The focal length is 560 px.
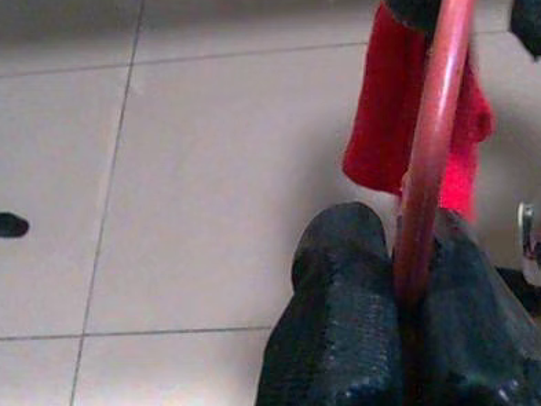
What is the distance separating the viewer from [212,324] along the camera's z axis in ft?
2.954

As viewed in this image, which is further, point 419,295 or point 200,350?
point 200,350

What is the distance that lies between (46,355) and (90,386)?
0.093 m

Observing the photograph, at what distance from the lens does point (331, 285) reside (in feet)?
0.220

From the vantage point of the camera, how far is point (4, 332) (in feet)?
3.152

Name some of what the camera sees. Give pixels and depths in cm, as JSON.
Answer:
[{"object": "red bar", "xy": [439, 117], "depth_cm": 6.5}]

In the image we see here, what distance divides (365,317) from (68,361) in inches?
37.39

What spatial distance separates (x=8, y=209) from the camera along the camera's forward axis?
3.447 ft

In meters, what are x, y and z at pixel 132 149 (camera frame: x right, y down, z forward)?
(-0.249, -0.098, 1.055)

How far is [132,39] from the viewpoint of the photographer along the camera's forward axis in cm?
116.1

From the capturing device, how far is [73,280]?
0.974 metres

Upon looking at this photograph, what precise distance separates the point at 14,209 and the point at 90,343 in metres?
0.295

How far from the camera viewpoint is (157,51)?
1.137 meters

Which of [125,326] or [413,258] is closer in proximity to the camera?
[413,258]

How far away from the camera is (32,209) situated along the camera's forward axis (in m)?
1.042

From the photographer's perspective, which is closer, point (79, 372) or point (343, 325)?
point (343, 325)

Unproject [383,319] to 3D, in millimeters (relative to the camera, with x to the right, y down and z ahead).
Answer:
(13, 13, 63)

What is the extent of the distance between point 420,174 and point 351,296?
17mm
